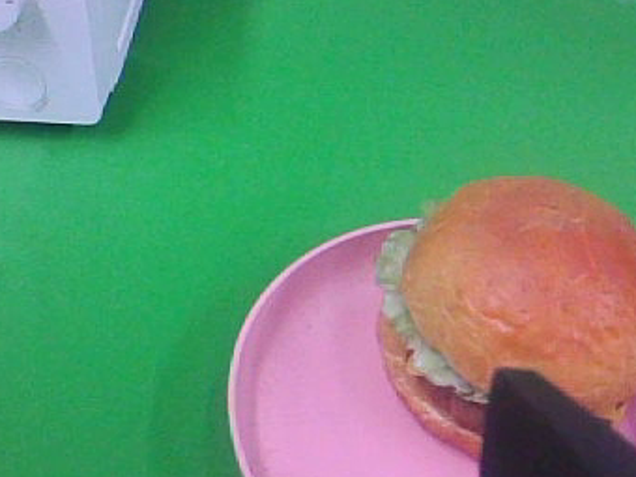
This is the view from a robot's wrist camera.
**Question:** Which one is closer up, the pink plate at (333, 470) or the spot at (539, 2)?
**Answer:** pink plate at (333, 470)

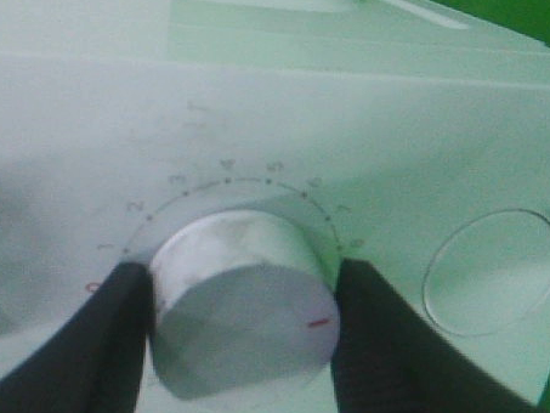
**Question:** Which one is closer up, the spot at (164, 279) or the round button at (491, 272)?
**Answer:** spot at (164, 279)

